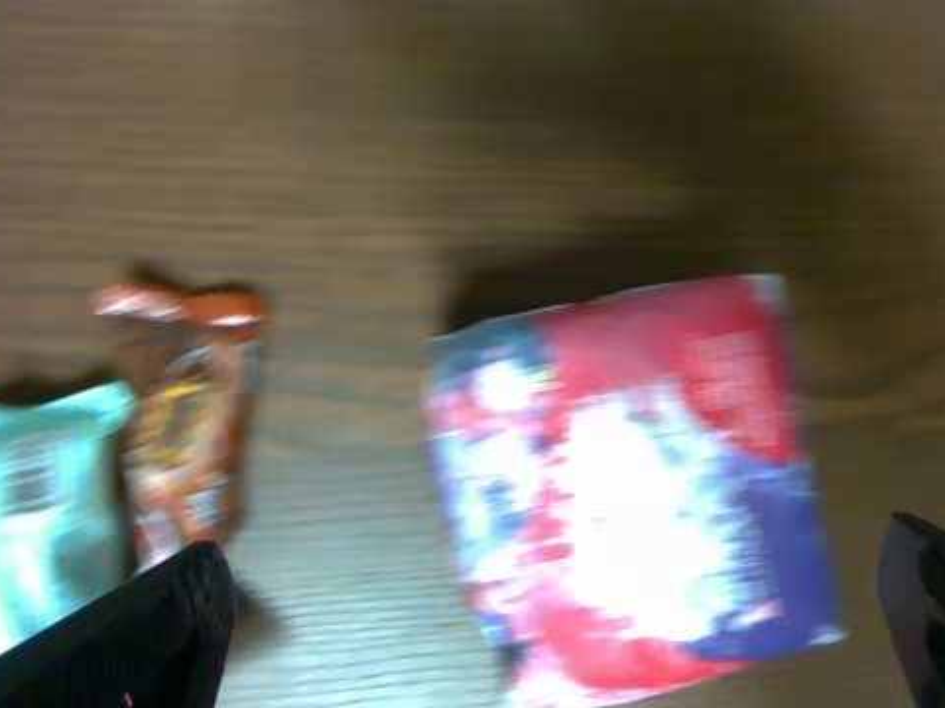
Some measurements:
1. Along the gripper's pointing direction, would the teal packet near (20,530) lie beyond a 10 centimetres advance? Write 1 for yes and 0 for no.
0
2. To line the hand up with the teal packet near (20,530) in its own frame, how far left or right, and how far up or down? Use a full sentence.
To line the gripper up with the teal packet near (20,530) in its own frame, it should move 6.2 inches to the left and 2.3 inches down.
